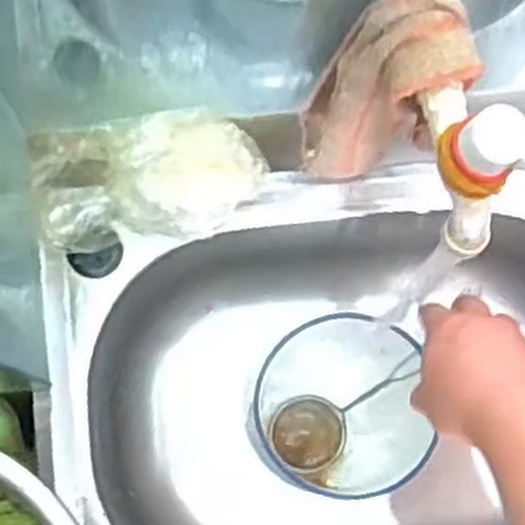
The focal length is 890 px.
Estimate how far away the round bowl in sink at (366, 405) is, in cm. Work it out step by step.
Endpoints: (345, 312), (345, 498)
Real span ≈ 15.7 cm
Apparent span = 498 − 312 = 186 px
Depth = focal length × real span ÷ apparent span = 890 × 15.7 ÷ 186 = 75.1 cm
